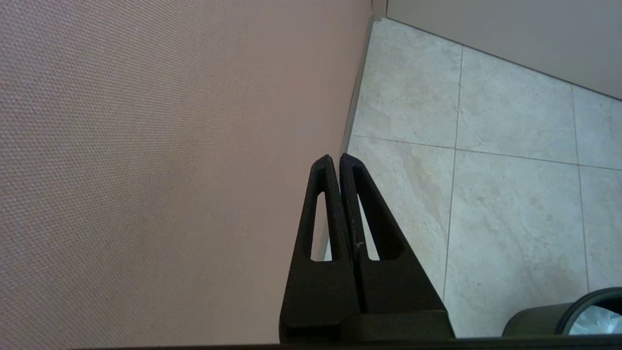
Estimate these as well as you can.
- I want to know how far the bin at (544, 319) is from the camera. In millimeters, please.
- Approximately 563 millimeters.
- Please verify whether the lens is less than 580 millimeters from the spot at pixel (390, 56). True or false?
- False.
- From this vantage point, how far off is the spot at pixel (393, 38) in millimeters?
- Approximately 1122 millimeters.
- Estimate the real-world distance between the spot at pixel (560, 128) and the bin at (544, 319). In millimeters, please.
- Approximately 596 millimeters.
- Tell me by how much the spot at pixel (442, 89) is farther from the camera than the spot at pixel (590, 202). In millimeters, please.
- Approximately 222 millimeters.
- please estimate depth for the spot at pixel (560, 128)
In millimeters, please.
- Approximately 889 millimeters.
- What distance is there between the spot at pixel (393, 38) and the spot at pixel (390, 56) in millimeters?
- Approximately 86 millimeters.
